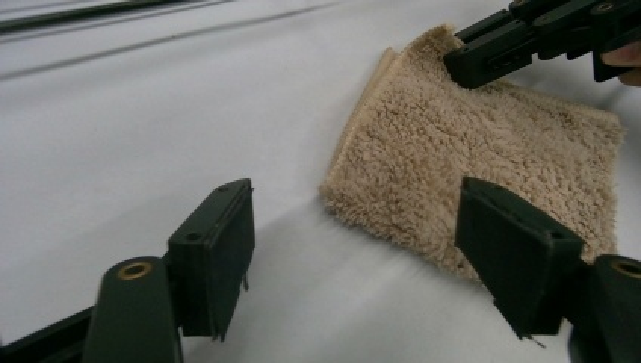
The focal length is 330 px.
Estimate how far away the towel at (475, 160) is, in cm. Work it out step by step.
Real span ≈ 13.2 cm
Opposite edges: (358, 106), (614, 225)
Apparent span = √((614 - 358)² + (225 - 106)²) = 282 px
Distance from the camera = focal length × real span / apparent span = 330 × 13.2 / 282 = 15.4 cm
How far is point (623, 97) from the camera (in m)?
0.246
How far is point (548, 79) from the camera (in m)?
0.233
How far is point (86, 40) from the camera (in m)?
0.151
